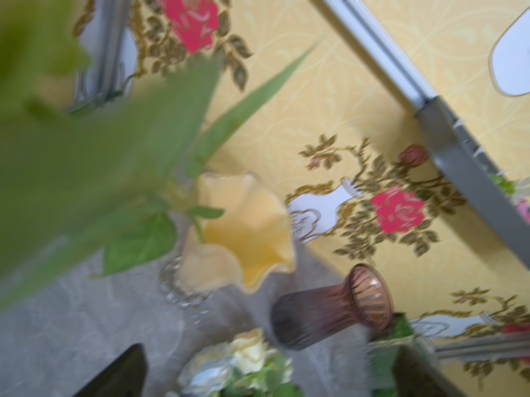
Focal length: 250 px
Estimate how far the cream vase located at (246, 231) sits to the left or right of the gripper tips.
2.8 cm to the left.
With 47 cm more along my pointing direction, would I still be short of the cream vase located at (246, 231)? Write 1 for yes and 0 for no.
0
